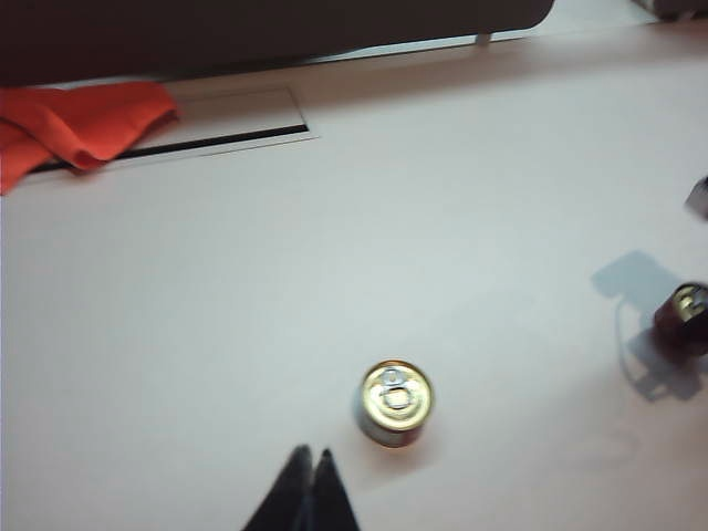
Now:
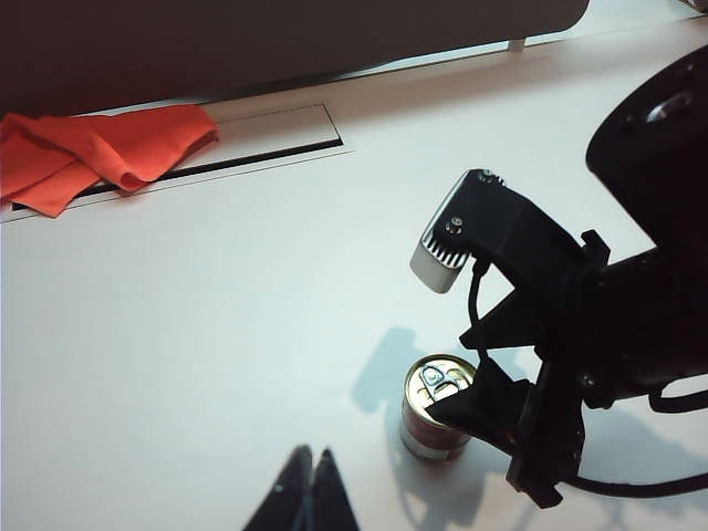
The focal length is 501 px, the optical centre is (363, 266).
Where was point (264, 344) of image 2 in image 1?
[225, 331]
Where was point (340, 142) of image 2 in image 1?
[305, 127]
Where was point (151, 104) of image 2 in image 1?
[107, 80]
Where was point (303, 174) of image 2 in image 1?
[267, 159]
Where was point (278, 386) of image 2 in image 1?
[238, 373]
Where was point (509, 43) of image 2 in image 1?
[476, 37]
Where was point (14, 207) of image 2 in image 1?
out of view
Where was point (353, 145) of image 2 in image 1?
[318, 131]
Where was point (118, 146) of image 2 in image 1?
[72, 122]
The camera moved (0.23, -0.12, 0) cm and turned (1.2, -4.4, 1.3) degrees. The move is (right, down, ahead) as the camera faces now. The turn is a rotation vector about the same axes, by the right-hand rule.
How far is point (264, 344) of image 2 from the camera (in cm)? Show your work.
Same point in image 1: (225, 331)
Lens distortion: small
With the camera's turn undone = (225, 331) rotated by (-1.2, 4.4, -1.3) degrees = (267, 343)
Disparity in x = 267 − 264 = 3 px, too small to triangulate
Depth ≈ 44.0 cm
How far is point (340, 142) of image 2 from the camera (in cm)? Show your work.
Same point in image 1: (305, 127)
Lens distortion: small
With the camera's turn undone = (305, 127) rotated by (-1.2, 4.4, -1.3) degrees = (341, 140)
Disparity in y = 140 − 142 = -2 px, too small to triangulate
Depth ≈ 62.6 cm
